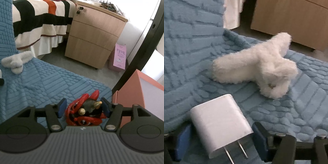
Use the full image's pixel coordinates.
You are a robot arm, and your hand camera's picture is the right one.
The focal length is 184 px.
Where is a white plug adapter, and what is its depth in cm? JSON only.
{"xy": [220, 126], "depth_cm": 13.5}
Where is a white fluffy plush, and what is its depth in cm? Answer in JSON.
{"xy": [257, 66], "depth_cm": 18.0}
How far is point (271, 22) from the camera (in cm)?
80.1
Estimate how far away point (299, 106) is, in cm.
18.8
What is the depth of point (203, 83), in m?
0.184
